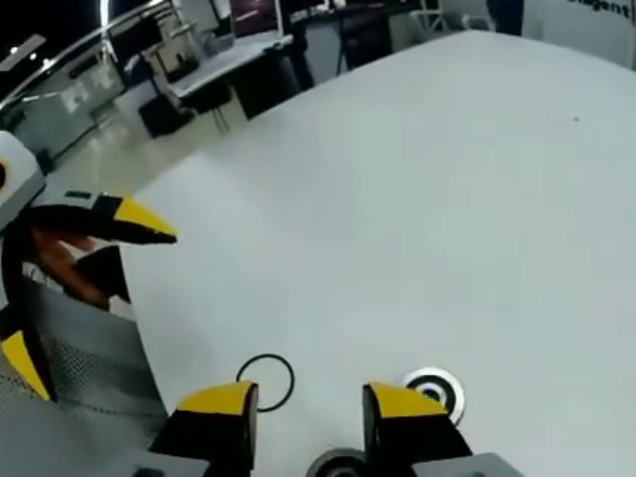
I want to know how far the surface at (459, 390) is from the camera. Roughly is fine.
About 142 millimetres.
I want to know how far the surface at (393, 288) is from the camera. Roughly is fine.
About 224 millimetres.
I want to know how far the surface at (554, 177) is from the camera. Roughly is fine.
About 254 millimetres.
